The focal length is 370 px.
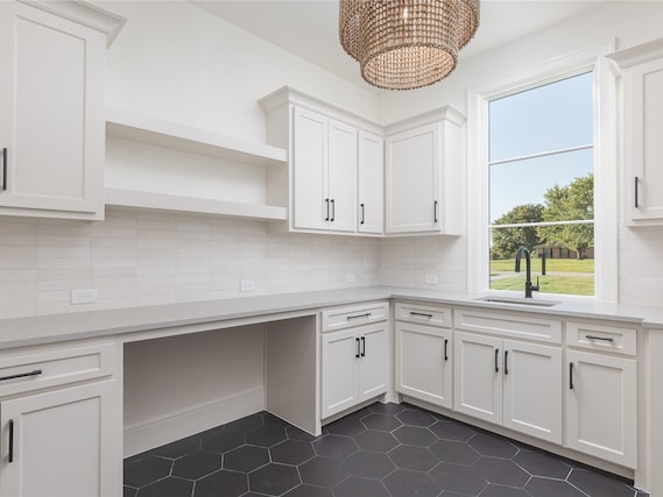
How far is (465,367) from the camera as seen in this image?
2.65 metres

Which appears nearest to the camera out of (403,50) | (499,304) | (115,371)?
(115,371)

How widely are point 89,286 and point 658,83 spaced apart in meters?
3.47

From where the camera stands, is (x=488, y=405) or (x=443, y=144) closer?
(x=488, y=405)

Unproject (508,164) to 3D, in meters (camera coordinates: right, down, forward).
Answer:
(1.52, -0.72, 3.20)

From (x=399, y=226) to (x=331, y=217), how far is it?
0.72m

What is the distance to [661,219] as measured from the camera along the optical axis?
215 centimetres

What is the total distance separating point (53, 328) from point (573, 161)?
3.47 metres

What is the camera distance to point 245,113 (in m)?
2.87

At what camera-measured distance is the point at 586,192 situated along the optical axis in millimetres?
2774

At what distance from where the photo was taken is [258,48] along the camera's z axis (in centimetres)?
297

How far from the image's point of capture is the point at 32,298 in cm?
191

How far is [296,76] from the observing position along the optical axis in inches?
129

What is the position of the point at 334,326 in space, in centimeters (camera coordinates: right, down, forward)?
(2, 56, 264)

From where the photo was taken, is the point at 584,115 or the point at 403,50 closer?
the point at 403,50

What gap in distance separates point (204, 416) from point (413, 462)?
1.44 metres

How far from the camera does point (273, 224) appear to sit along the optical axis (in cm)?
288

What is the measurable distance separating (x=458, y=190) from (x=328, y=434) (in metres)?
2.28

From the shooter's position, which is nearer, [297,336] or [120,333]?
[120,333]

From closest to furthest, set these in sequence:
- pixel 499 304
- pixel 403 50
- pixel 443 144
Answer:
pixel 403 50
pixel 499 304
pixel 443 144

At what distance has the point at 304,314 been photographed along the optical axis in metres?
2.45

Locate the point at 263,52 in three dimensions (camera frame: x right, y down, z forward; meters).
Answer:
(-0.55, -1.60, 3.02)

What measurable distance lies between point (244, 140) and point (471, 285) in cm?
224
